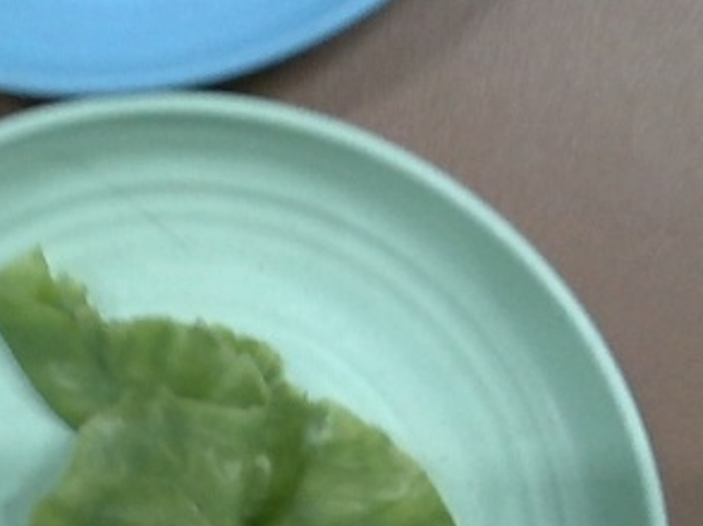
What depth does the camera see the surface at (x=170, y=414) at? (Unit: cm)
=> The surface at (x=170, y=414) lies at roughly 18.2 cm from the camera.
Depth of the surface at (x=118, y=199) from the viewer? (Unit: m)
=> From where the picture was taken, the surface at (x=118, y=199) is about 0.188 m away.
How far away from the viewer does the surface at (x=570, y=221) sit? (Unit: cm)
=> The z-distance from the camera to the surface at (x=570, y=221) is 21.0 cm.
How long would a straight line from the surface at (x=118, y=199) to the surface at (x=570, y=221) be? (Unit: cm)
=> Measured in 3D, the distance from the surface at (x=118, y=199) to the surface at (x=570, y=221) is 9.7 cm.
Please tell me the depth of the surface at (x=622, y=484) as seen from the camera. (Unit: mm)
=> The z-distance from the camera to the surface at (x=622, y=484) is 190 mm.
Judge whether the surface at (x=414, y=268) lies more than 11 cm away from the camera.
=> yes
